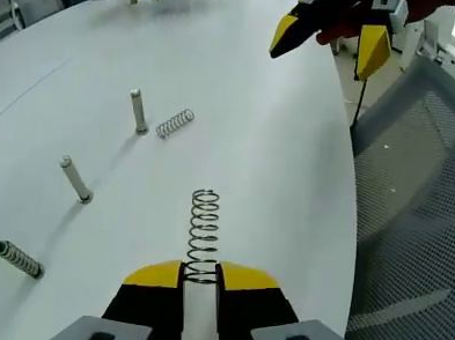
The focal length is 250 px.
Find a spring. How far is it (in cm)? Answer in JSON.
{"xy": [183, 117], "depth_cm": 31.3}
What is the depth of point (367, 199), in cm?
26.4
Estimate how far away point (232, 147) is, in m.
0.285
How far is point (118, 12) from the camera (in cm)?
75.5
